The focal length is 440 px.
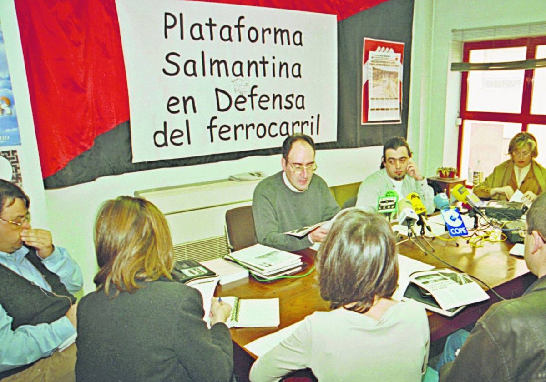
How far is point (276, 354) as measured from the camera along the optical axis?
130 centimetres

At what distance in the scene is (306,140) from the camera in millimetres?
2732

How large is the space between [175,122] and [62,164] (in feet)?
2.66

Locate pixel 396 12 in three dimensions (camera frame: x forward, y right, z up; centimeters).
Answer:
(441, 125, 181)

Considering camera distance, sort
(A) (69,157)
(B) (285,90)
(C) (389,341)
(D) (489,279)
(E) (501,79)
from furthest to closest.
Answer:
1. (E) (501,79)
2. (B) (285,90)
3. (A) (69,157)
4. (D) (489,279)
5. (C) (389,341)

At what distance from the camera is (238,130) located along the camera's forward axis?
3.45 m

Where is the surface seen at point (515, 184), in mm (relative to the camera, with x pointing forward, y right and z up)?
(3533, 1963, 53)

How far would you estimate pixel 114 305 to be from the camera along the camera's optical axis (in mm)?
1270

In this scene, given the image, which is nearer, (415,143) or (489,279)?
(489,279)

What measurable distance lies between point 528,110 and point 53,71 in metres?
4.04

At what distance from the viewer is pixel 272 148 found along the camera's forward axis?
12.0 feet

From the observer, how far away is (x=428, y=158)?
4891 millimetres

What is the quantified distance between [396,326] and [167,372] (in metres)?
0.68

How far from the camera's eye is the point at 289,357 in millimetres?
1271

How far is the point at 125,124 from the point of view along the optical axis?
2.94m

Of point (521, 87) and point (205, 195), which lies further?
point (521, 87)

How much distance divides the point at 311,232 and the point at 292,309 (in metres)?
0.70

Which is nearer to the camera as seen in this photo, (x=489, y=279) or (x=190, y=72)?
(x=489, y=279)

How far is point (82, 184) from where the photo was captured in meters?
2.84

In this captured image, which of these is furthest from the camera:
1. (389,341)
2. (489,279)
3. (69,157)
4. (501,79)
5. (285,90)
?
(501,79)

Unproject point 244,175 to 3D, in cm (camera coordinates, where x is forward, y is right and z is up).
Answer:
(350, -23, 12)

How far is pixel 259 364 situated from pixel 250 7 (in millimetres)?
2802

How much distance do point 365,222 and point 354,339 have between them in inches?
13.4
